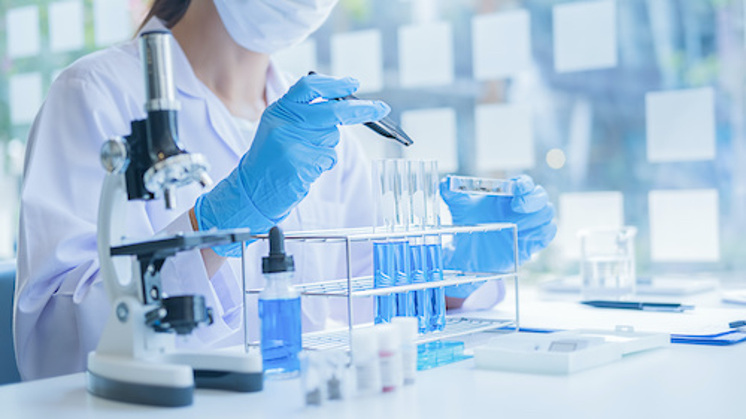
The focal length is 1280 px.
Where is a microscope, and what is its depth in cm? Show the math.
Location: (140, 264)
Opposite edges: (143, 35), (164, 404)
Size in pixels = sqrt((164 - 143)**2 + (404 - 35)**2) = 370 px
True size ~ 25.4 cm
Depth = focal length * true size / size in pixels = 1280 * 25.4 / 370 = 87.9 cm
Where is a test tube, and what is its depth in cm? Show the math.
Location: (419, 242)
Opposite edges: (418, 160), (421, 331)
Size in pixels = sqrt((421 - 418)**2 + (331 - 160)**2) = 171 px
True size ~ 14.1 cm
Depth = focal length * true size / size in pixels = 1280 * 14.1 / 171 = 105.5 cm
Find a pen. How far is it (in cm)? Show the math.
Location: (639, 306)
Opposite edges: (581, 303), (693, 307)
Size in pixels = sqrt((693 - 581)**2 + (307 - 303)**2) = 112 px
True size ~ 10.9 cm
Depth = focal length * true size / size in pixels = 1280 * 10.9 / 112 = 124.6 cm
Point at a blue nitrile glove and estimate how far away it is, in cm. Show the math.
Location: (285, 157)
Opposite edges: (214, 248), (355, 81)
Size in pixels = sqrt((355 - 214)**2 + (248 - 81)**2) = 219 px
True size ~ 18.3 cm
Depth = focal length * true size / size in pixels = 1280 * 18.3 / 219 = 107.0 cm
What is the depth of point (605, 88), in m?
1.571
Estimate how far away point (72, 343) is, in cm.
114.3
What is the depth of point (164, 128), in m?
0.853
